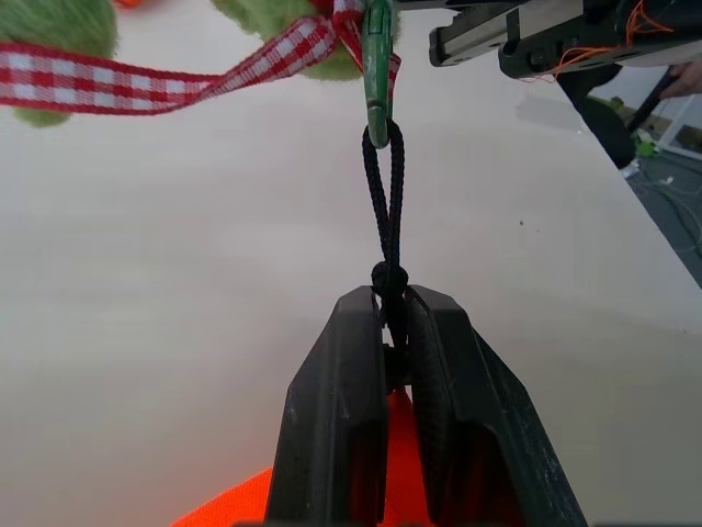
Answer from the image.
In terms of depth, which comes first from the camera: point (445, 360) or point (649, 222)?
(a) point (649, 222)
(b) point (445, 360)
(b) point (445, 360)

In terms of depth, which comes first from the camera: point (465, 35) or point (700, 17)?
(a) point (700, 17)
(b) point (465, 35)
(a) point (700, 17)

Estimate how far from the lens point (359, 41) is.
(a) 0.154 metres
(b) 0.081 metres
(b) 0.081 metres

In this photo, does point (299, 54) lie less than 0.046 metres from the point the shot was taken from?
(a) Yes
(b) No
(b) No

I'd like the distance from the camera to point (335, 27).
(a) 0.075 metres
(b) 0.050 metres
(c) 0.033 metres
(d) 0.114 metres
(a) 0.075 metres

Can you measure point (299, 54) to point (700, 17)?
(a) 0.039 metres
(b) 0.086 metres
(b) 0.086 metres

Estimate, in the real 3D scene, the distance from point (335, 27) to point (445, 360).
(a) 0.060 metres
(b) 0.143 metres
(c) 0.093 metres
(a) 0.060 metres

